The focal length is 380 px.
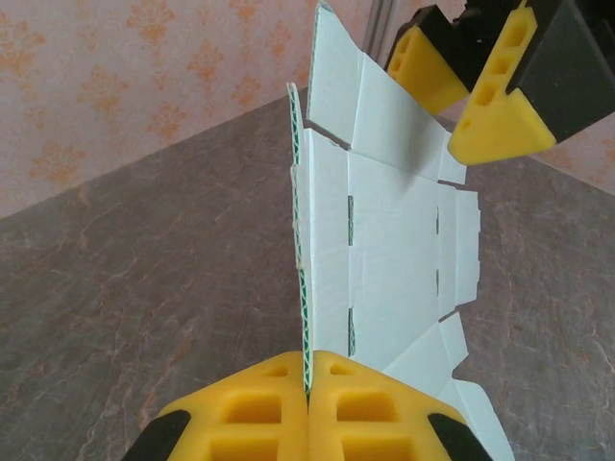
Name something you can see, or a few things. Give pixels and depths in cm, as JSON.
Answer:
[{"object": "paper box", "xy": [394, 240], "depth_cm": 19.0}]

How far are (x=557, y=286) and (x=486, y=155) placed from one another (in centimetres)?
34.2

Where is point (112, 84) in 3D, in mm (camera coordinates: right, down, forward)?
(-209, -162, 413)

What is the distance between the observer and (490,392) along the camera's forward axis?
0.327 metres

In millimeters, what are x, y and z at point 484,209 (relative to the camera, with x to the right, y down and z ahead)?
(246, -29, 508)

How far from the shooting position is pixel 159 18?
41.5 centimetres

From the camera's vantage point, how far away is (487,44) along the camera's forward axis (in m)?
0.230

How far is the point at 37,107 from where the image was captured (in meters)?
0.367

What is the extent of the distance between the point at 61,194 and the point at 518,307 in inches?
20.46

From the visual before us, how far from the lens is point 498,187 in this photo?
54.7 centimetres

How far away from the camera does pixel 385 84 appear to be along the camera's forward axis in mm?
162

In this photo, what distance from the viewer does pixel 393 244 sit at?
0.189 metres

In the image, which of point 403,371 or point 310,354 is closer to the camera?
point 310,354

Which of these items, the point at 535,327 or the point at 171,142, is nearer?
the point at 535,327

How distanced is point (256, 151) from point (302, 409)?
497 millimetres

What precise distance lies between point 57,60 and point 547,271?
57.0 cm

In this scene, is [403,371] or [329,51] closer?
[329,51]

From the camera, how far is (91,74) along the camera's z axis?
391 millimetres
